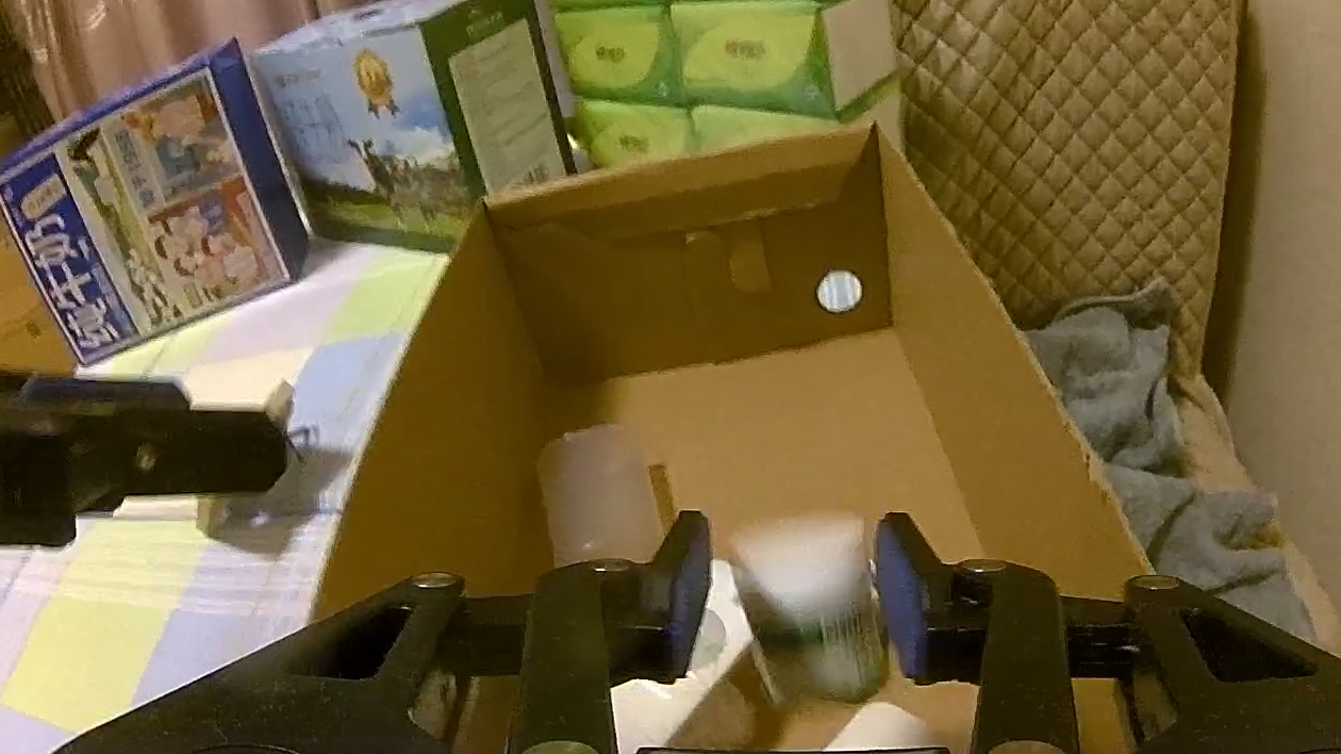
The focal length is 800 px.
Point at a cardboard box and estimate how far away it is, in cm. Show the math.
Pixel: (648, 298)
Edge pixels: (724, 151), (731, 537)
Size in the image = √((731 − 724)² + (537 − 151)²) = 386 px
Physical size ≈ 18.6 cm
Distance = focal length × physical size ÷ size in the image = 800 × 18.6 ÷ 386 = 38.5 cm
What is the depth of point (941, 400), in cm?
36.3
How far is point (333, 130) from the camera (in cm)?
58.2
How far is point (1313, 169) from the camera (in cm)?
66.3
